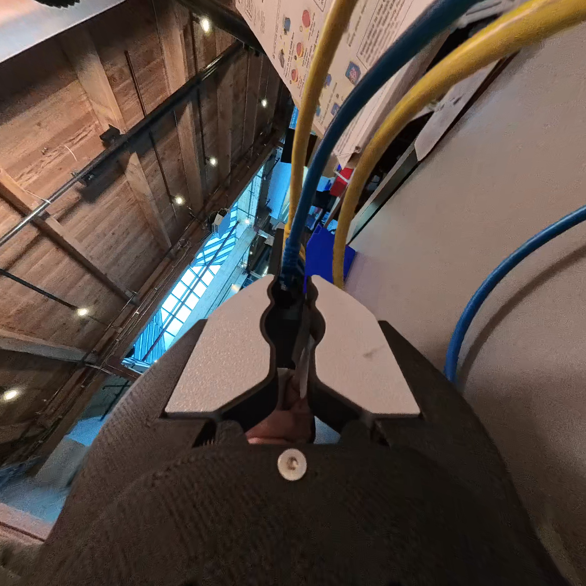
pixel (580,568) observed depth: 7.3 centimetres.
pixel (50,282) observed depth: 319.6 centimetres.
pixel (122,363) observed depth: 478.7 centimetres.
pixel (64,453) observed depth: 399.0 centimetres.
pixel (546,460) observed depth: 9.2 centimetres.
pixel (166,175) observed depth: 437.1 centimetres.
